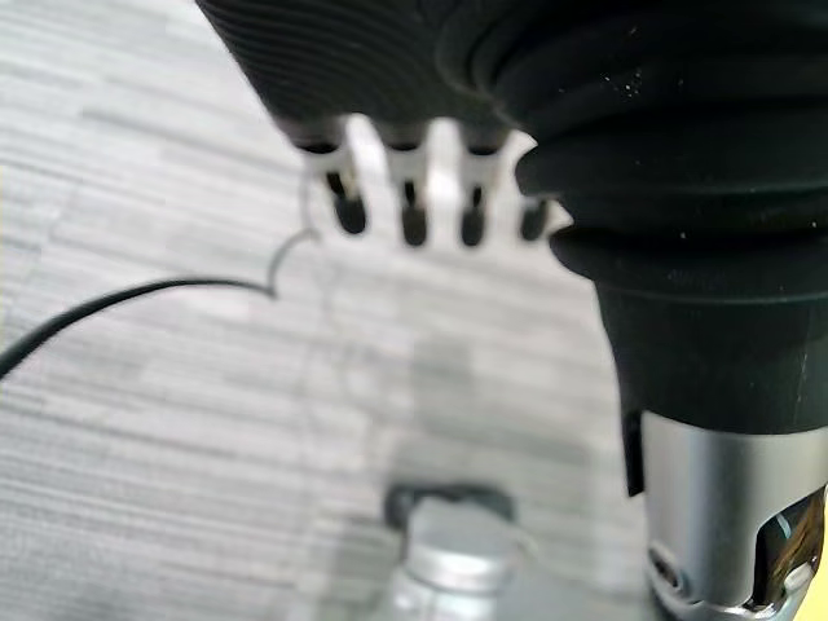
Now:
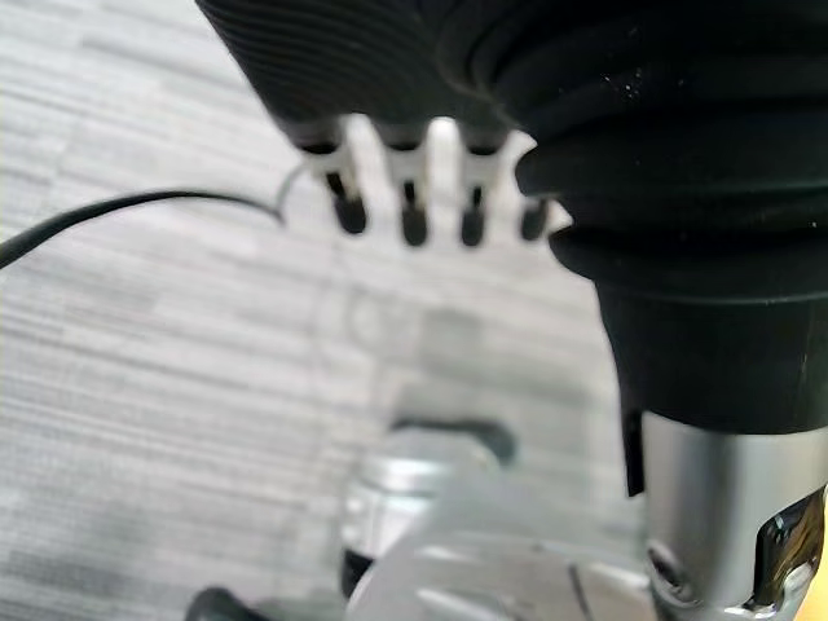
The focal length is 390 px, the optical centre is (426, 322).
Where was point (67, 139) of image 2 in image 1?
[63, 206]
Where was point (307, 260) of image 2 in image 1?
[299, 320]
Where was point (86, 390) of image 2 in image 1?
[65, 462]
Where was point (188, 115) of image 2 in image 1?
[184, 182]
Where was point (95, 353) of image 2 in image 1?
[77, 423]
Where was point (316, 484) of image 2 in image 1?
[306, 559]
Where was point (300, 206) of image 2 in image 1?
[293, 268]
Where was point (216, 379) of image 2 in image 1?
[203, 447]
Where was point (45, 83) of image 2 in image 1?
[42, 152]
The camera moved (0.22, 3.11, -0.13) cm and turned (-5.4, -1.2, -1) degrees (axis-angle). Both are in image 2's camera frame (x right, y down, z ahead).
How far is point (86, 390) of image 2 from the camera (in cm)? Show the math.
Match in image 1: (65, 462)
Lens distortion: small
With the camera's turn undone = (65, 462) rotated by (5.4, 1.2, 1) degrees = (87, 414)
Disparity in y = 414 − 390 = 24 px
Pixels from centre = 414 − 322 = 92 px
Depth = (focal length × move down − pixels from centre × move ahead) ÷ disparity = (390 × 3.11 − 92 × (-0.13)) ÷ 24 = (1212.9 − (-11.96)) ÷ 24 = 1224.86 ÷ 24 = 51.0 cm
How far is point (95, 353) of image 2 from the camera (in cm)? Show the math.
Match in image 1: (77, 423)
Lens distortion: small
With the camera's turn undone = (77, 423) rotated by (5.4, 1.2, 1) degrees = (96, 377)
Disparity in y = 377 − 353 = 24 px
Pixels from centre = 377 − 322 = 55 px
Depth = (focal length × move down − pixels from centre × move ahead) ÷ disparity = (390 × 3.11 − 55 × (-0.13)) ÷ 24 = (1212.9 − (-7.15)) ÷ 24 = 1220.05 ÷ 24 = 50.8 cm
